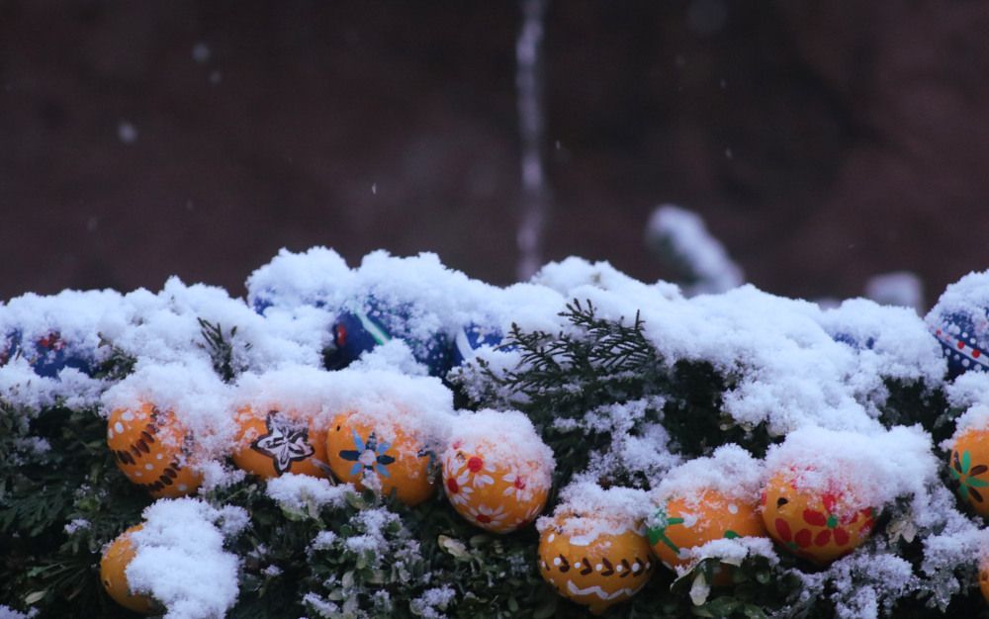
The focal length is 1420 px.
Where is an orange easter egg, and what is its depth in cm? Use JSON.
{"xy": [593, 562], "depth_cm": 54.4}
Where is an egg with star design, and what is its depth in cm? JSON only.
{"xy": [279, 443], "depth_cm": 58.5}
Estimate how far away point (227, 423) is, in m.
0.59
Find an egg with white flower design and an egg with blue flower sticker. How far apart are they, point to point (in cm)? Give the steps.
Egg with white flower design: pixel (496, 470), depth ≈ 55.4 cm
Egg with blue flower sticker: pixel (381, 456), depth ≈ 57.1 cm
Gap across the image ≈ 4.7 cm
Depth gap = 57.1 − 55.4 = 1.7 cm
Distance = √(gap across the image² + depth gap²) = √(4.7² + 1.7²) = 5.0 cm
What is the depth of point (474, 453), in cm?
55.9
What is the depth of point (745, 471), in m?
0.55
